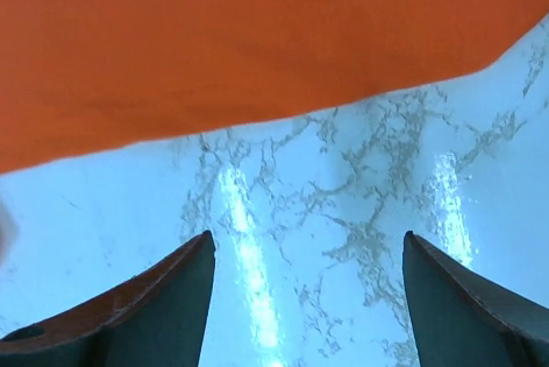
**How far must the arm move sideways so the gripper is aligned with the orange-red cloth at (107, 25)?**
About 110 millimetres left.

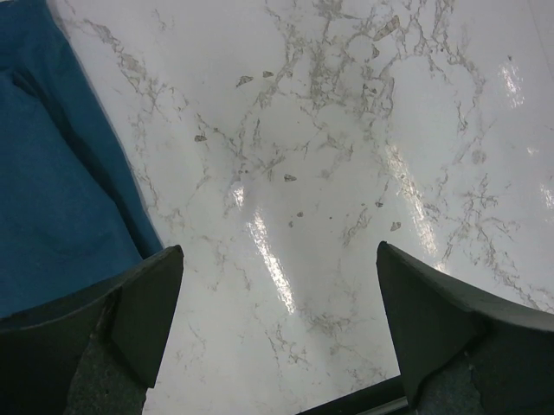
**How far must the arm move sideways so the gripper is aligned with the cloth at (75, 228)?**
About 171 millimetres left.

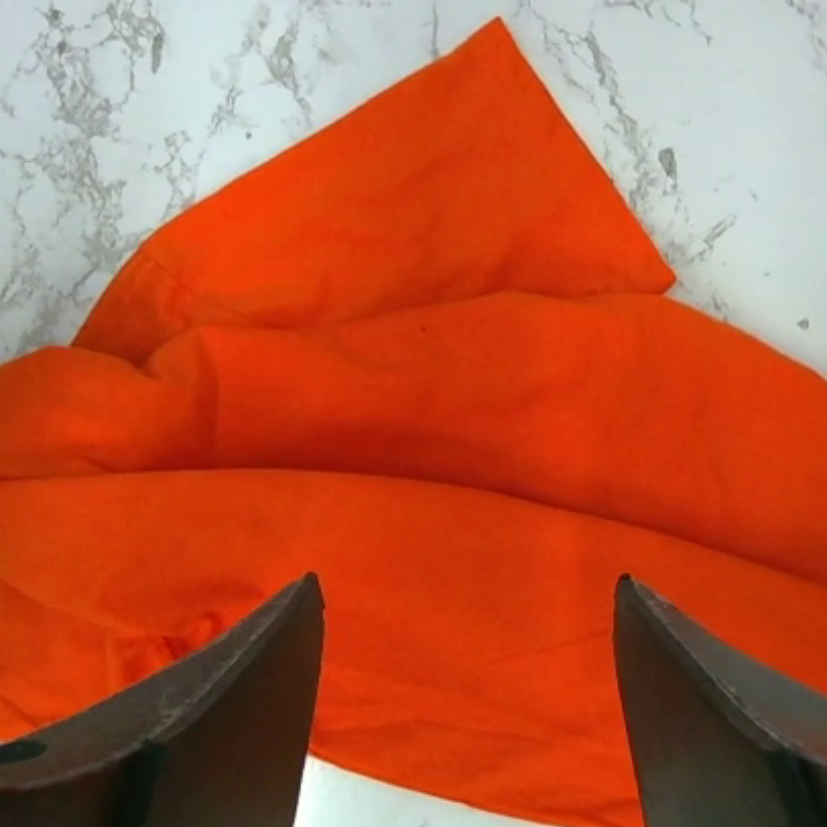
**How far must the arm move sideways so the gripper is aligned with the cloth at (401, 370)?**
About 28 millimetres left.

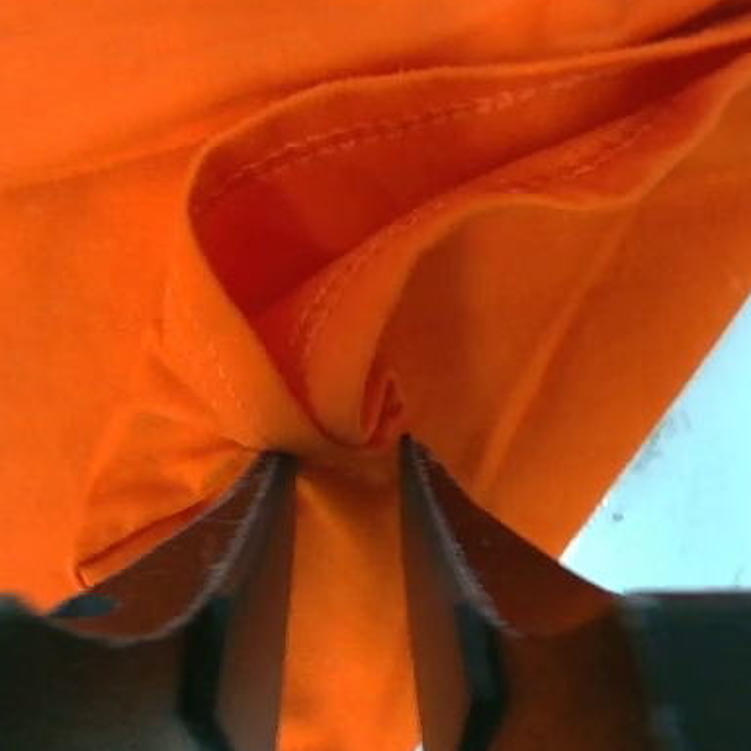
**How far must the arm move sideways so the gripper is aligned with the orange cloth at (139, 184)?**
About 39 millimetres left.

